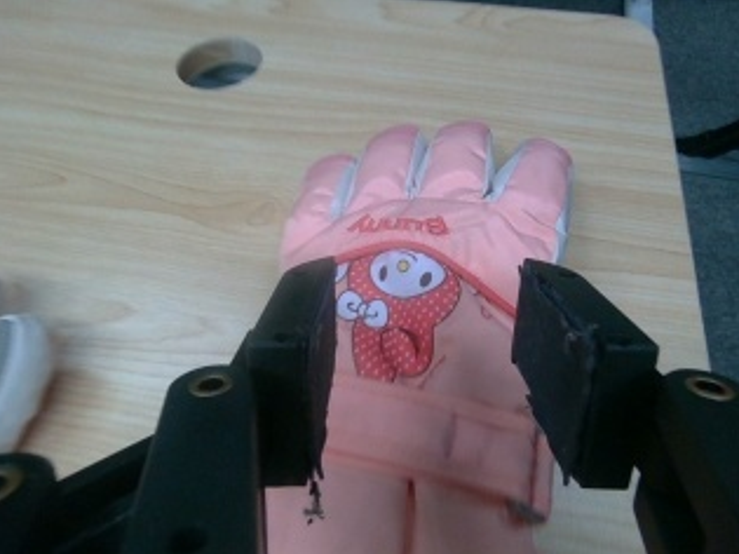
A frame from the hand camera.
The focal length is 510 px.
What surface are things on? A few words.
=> A light wood-grain tabletop
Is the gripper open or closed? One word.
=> Open
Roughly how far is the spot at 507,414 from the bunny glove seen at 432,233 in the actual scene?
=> 6.2 cm
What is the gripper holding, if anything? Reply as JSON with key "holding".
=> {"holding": null}
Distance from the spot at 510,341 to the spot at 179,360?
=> Approximately 12.5 cm.
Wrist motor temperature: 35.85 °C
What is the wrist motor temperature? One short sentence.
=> The wrist motor temperature is 35.85 °C.
